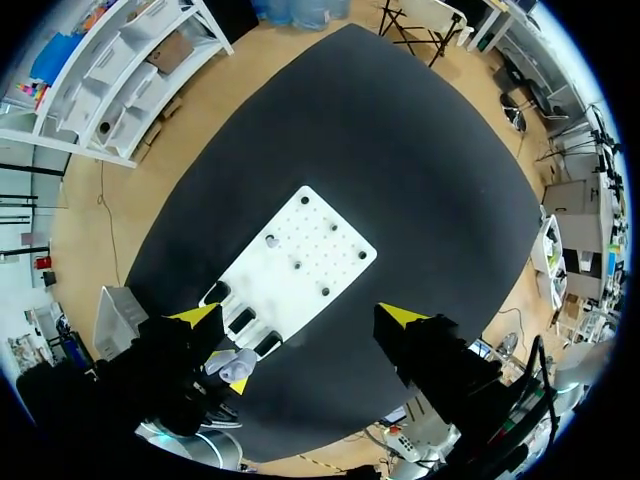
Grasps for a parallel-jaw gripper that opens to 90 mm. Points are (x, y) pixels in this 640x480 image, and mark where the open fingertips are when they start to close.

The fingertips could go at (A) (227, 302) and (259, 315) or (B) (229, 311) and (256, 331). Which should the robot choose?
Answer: B

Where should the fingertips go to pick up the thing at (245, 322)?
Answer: [[234, 310], [253, 328]]

